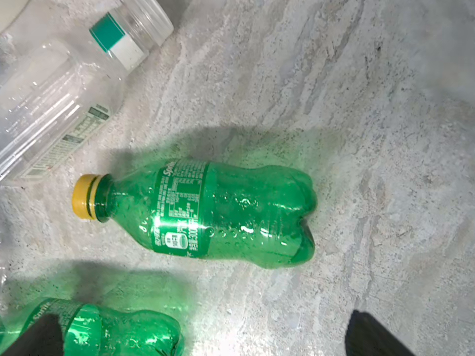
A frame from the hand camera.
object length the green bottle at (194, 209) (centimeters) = 15
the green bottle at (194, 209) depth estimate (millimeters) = 199
